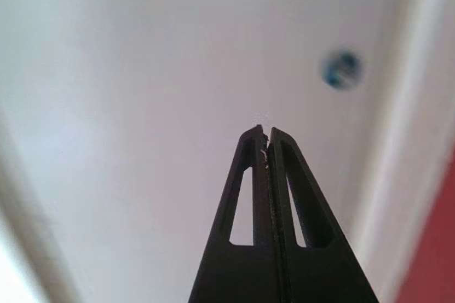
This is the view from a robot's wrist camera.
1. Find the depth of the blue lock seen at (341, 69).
Approximately 49.0 centimetres.
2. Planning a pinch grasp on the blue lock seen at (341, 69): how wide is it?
Around 5.8 centimetres, I'd say.
